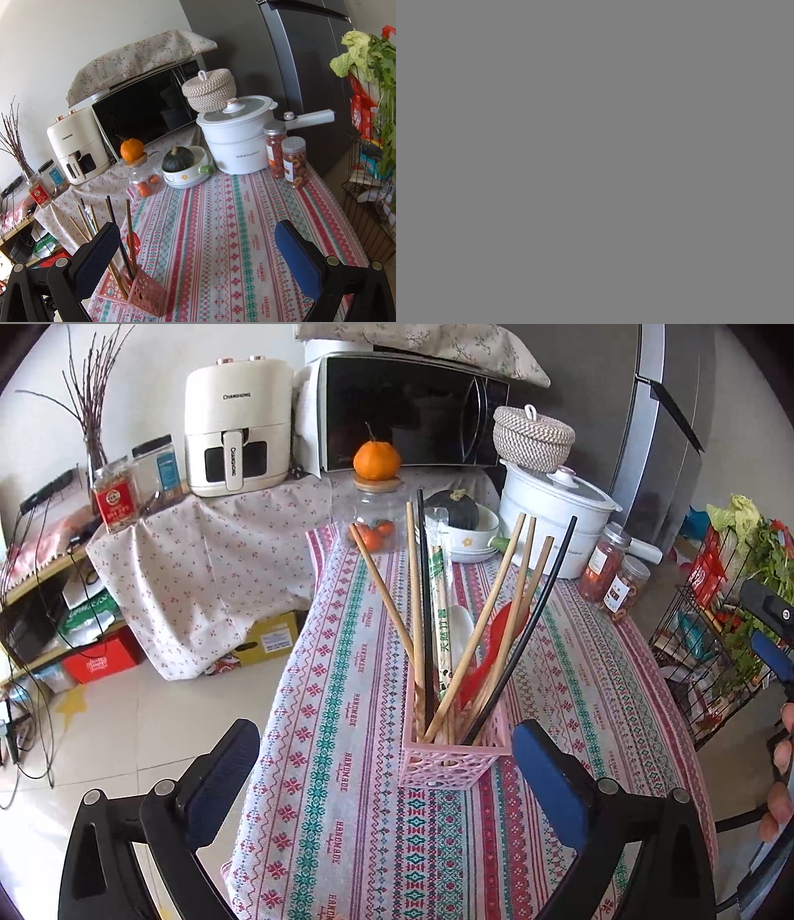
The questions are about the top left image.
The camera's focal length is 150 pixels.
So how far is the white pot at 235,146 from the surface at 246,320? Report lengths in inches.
approx 16.2 inches
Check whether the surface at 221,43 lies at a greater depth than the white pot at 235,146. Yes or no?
Yes.
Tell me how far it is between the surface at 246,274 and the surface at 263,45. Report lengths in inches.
Around 28.4 inches, point to point.
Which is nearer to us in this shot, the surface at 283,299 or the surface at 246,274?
Pretty sure it's the surface at 283,299.
